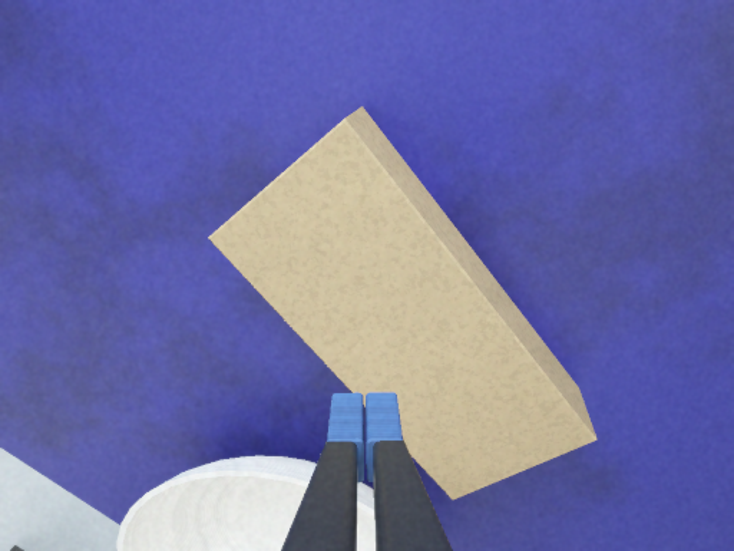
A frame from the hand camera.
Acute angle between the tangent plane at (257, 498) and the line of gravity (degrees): 90
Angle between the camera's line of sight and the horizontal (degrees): 63
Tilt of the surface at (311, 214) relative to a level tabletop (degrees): 0
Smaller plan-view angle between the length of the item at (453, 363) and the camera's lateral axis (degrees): 50
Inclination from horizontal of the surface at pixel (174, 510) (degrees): 47
